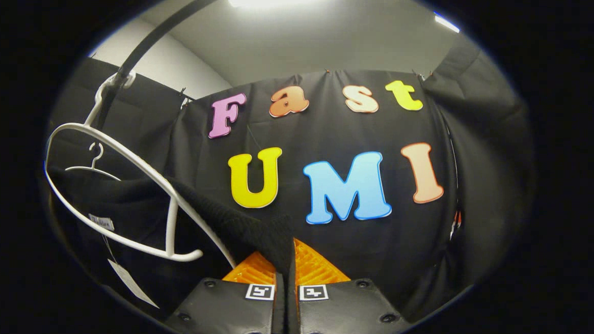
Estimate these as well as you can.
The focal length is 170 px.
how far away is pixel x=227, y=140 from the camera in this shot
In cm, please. 82.1 centimetres, roughly.
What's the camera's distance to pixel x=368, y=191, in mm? Somewhere near 563 millimetres.
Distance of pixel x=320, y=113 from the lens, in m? I'd say 0.754 metres.
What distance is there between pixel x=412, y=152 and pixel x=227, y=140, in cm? approx 91.3 centimetres
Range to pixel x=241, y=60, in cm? Around 180.9 centimetres.
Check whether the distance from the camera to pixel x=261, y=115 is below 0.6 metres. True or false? False.
